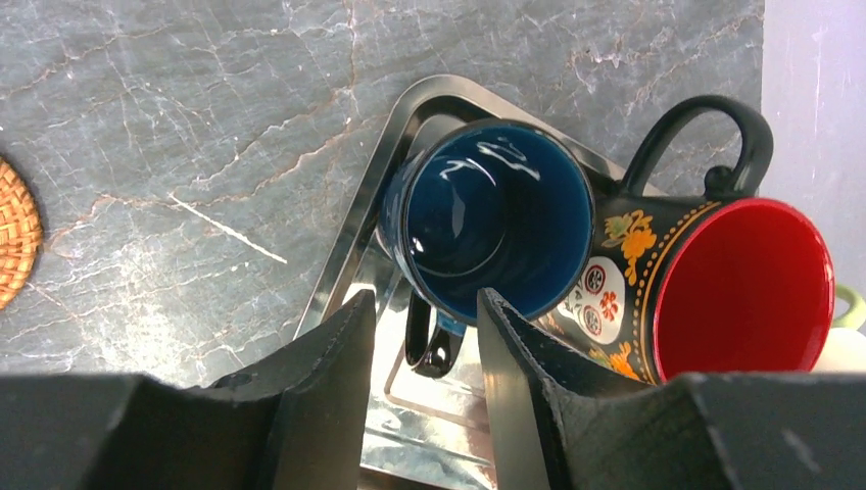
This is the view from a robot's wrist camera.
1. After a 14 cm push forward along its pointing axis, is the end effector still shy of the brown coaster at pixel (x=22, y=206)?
nope
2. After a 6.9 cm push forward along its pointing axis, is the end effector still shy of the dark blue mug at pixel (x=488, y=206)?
yep
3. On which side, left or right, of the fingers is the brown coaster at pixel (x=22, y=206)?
left
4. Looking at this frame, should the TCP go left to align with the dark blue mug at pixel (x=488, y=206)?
nope
